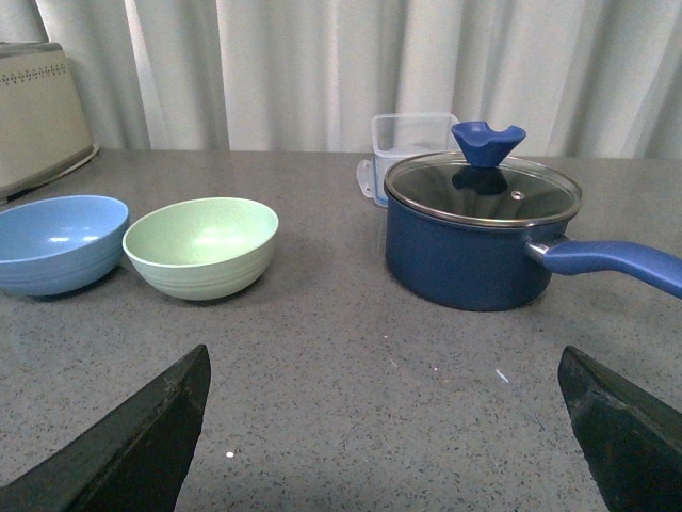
(1) Want to know: the blue bowl at pixel [53, 242] or the green bowl at pixel [201, 246], nearer the gripper tips?
Solution: the green bowl
(2) lateral delta fingertips to the navy lidded pot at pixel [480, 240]
Solution: right by 3.7 inches
(3) How far does the hand need to go straight ahead to be even with the navy lidded pot?
Solution: 8.2 inches
